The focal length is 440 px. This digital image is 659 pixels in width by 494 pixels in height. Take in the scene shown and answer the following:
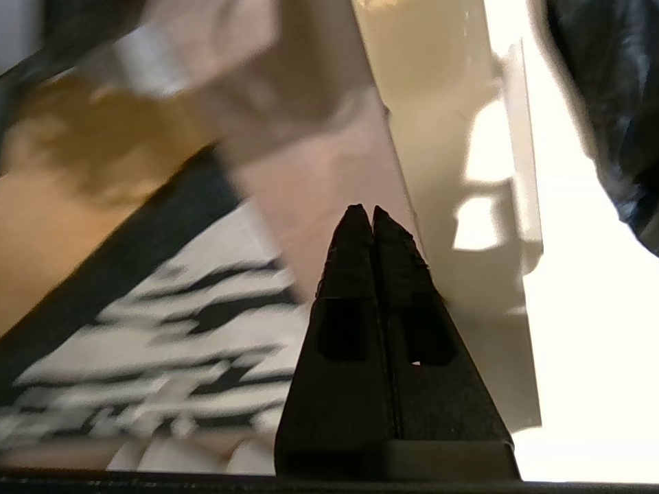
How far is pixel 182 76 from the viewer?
49.9cm

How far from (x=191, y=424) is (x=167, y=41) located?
0.753m

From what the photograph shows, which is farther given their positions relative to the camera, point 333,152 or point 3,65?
point 333,152

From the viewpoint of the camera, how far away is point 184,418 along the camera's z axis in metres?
0.920

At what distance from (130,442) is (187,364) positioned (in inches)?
14.74

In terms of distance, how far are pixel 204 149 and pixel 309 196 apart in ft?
0.468

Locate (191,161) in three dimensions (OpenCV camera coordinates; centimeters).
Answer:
(-17.4, -10.8, 56.1)

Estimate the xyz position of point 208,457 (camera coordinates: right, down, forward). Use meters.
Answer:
(-0.276, 0.481, 1.007)

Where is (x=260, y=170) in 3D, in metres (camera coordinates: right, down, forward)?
(-0.086, -0.095, 0.555)

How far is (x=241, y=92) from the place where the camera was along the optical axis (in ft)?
1.639

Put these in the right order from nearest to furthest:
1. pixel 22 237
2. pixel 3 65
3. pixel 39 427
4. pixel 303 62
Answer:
pixel 3 65 < pixel 303 62 < pixel 22 237 < pixel 39 427

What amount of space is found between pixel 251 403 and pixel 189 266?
337 mm

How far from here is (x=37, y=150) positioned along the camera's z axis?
591 millimetres

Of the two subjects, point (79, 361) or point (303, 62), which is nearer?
point (303, 62)

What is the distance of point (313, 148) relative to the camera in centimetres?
52.9

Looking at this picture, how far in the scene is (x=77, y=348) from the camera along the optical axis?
82.8cm

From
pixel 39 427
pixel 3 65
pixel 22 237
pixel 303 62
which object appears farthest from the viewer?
pixel 39 427

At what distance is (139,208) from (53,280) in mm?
253

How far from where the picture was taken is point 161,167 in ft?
1.874

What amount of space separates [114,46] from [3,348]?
0.687 m

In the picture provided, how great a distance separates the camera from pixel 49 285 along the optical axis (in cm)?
74.2

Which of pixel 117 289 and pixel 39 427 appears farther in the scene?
pixel 39 427

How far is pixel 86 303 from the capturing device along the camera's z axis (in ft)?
2.461
